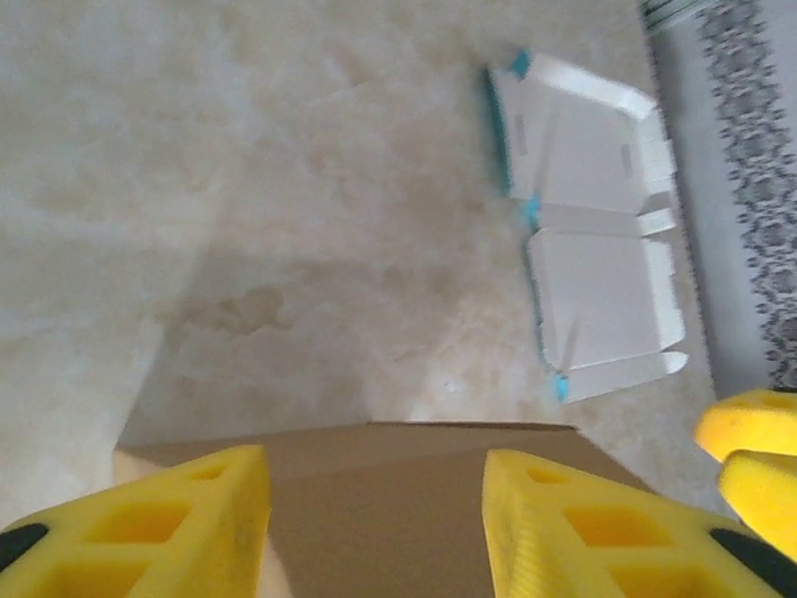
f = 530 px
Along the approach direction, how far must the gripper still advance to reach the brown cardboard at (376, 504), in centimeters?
Roughly 4.3 centimeters ahead of the tips.

